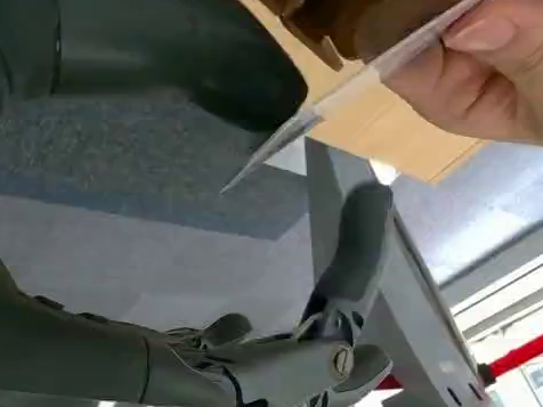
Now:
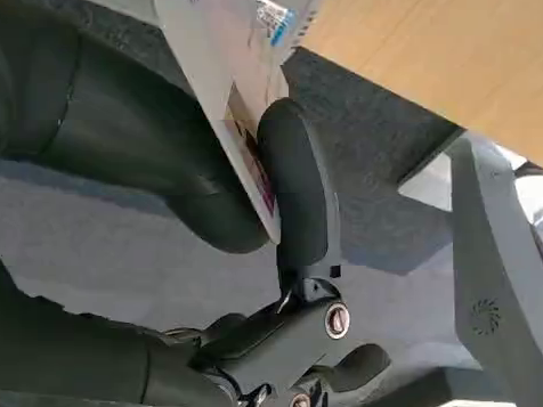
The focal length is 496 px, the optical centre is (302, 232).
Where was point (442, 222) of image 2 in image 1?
[305, 188]
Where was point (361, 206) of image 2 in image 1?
[225, 177]
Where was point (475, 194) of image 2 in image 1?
[326, 160]
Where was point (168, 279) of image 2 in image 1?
[31, 265]
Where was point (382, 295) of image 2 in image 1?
[257, 262]
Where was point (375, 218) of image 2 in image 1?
[241, 187]
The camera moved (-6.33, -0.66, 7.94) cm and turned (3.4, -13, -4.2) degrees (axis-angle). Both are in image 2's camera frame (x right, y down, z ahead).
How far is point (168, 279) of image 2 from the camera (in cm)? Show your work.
In image 1: (31, 265)
Lens distortion: small
With the camera's turn undone = (31, 265) rotated by (-3.4, 13, 4.2) degrees = (160, 276)
Shift in x = 160 − 168 = -8 px, too small to triangulate
Depth ≈ 195.3 cm
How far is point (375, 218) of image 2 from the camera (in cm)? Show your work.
In image 1: (241, 187)
Lens distortion: small
With the camera's turn undone = (241, 187) rotated by (-3.4, 13, 4.2) degrees = (356, 217)
Shift in x = 356 − 375 = -19 px
Pixels from centre = 356 − 302 = 54 px
Depth = (focal length × move right − pixels from centre × move ahead) / shift = (496 × (-6.33) − 54 × 7.94) / (-19) = (-3139.68 − 428.76) / (-19) = -3568.44 / (-19) = 187.8 cm
